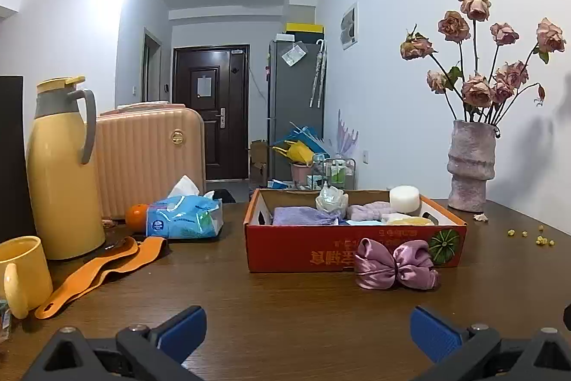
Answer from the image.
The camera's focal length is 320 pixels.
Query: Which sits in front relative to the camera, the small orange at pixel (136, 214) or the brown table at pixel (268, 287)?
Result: The brown table.
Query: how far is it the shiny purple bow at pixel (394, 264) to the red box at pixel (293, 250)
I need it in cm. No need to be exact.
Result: About 13 centimeters.
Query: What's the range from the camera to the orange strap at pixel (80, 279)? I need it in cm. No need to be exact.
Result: About 37 centimeters.
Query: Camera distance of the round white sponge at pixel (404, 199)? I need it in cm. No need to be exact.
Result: About 58 centimeters.
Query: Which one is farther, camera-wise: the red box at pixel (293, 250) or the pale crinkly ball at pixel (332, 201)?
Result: The pale crinkly ball.
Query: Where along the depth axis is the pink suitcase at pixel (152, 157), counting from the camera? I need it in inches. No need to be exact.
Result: About 23 inches.
